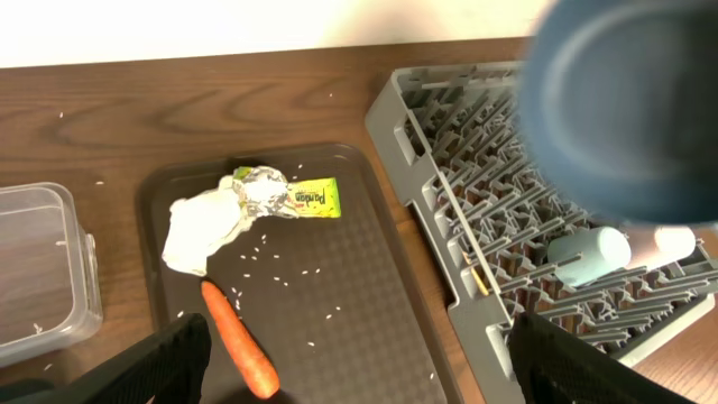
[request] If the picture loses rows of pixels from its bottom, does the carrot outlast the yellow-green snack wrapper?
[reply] No
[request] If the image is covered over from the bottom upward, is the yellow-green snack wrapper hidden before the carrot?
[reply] No
